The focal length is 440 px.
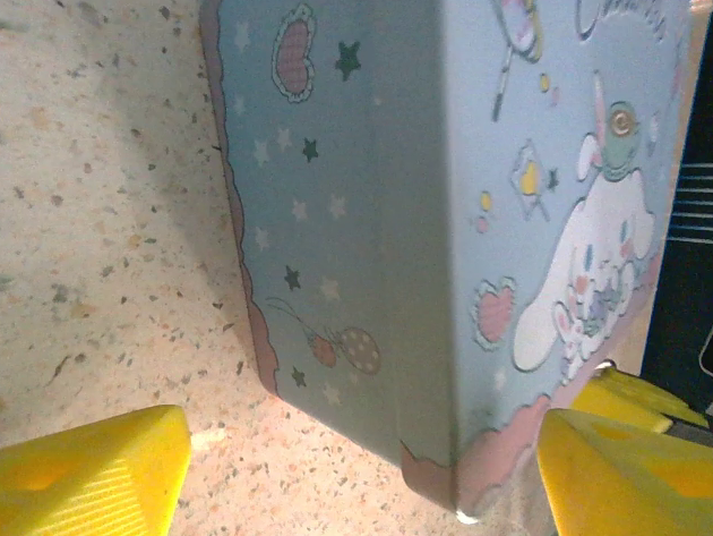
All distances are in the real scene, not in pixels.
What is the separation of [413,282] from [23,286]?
8.2 centimetres

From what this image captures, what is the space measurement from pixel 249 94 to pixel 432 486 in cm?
9.7

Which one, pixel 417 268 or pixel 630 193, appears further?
pixel 630 193

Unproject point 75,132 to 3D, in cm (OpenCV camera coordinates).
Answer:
(-6.2, -3.0, 9.6)

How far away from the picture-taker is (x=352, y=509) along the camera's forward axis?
0.19m

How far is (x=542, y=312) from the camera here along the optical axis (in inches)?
4.22

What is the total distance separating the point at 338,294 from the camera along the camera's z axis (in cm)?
10.0

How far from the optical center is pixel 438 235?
7.6 centimetres

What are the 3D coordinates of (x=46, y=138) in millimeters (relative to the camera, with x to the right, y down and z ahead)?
(-66, -27, 92)

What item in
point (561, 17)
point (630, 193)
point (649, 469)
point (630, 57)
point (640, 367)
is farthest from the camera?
point (640, 367)

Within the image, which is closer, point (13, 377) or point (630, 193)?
point (13, 377)

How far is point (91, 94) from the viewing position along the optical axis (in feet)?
0.32

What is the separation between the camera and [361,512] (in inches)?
7.51

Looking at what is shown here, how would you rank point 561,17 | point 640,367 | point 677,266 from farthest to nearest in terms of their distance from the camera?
point 677,266, point 640,367, point 561,17

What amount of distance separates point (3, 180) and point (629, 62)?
0.527 feet

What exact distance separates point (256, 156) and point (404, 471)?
0.08 meters

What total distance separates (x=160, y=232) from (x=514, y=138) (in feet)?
0.28

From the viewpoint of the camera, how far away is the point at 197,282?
0.399 ft

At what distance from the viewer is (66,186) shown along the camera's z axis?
96 millimetres

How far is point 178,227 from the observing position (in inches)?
4.54

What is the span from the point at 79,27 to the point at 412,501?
9.02 inches

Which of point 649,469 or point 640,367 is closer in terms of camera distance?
point 649,469

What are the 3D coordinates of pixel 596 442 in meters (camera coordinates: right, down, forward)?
(0.041, 0.029, 0.073)
